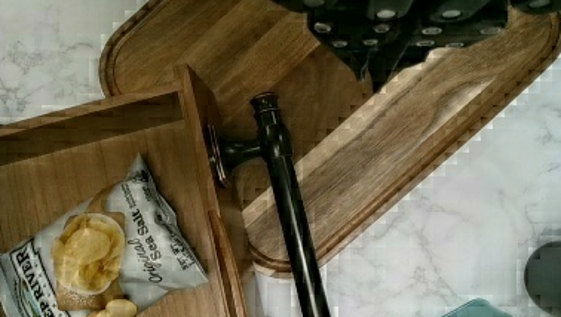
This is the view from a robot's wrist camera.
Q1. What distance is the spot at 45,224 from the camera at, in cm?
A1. 43.4 centimetres

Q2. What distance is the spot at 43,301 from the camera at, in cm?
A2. 39.0 centimetres

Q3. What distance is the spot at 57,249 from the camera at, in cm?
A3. 39.4 centimetres

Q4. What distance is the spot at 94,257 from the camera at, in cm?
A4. 38.7 centimetres

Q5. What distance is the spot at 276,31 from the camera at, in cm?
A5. 45.0 centimetres

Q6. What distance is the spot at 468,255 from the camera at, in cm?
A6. 42.9 centimetres

